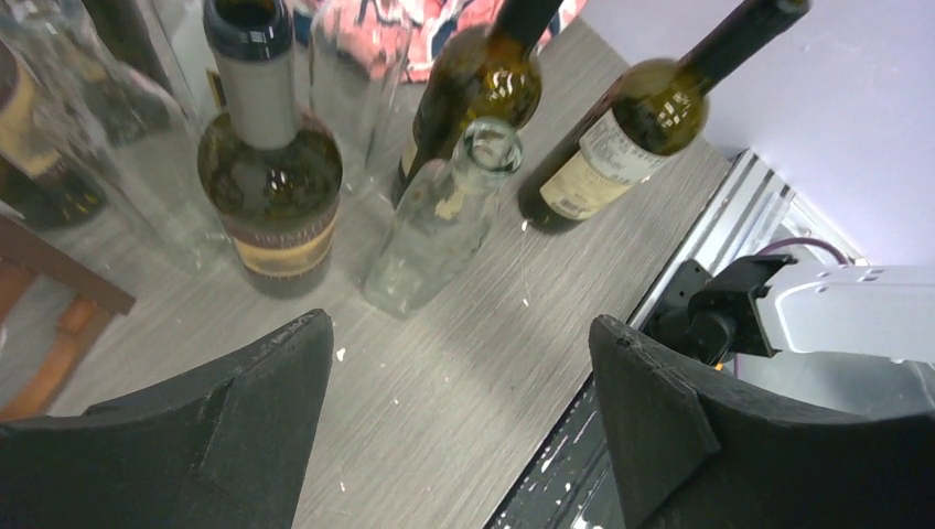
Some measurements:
**Question:** If you packed items into a bag while scanning the picture left to right, would the labelled bottle at pixel [485, 77] go in after the wine bottle at pixel [641, 126]?
**Answer:** no

**Question:** Drag the wine bottle at pixel [641, 126] horizontally toward the nearest side edge of the frame. Which of its sides is at the back, right or left?
**Answer:** left

